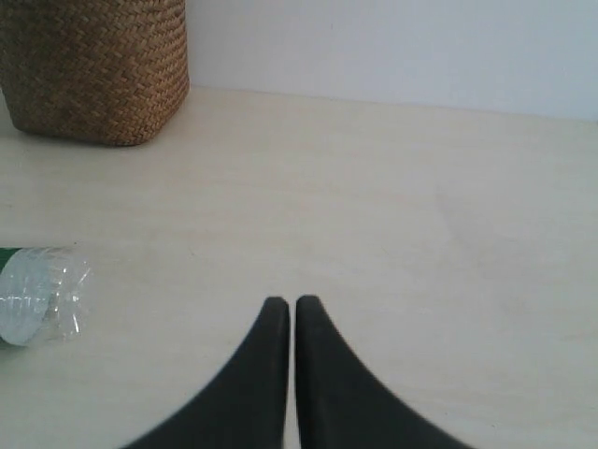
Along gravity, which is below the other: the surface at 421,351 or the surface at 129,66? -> The surface at 421,351 is lower.
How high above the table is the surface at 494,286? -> It's 0 millimetres up.
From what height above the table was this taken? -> It's 268 millimetres up.
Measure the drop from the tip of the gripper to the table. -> The tips are 173 millimetres up.
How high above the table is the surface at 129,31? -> Its height is 132 millimetres.
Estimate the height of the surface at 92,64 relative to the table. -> Its height is 101 millimetres.
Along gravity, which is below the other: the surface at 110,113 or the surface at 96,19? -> The surface at 110,113 is lower.
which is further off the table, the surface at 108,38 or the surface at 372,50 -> It's the surface at 108,38.
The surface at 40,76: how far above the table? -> It's 85 millimetres up.
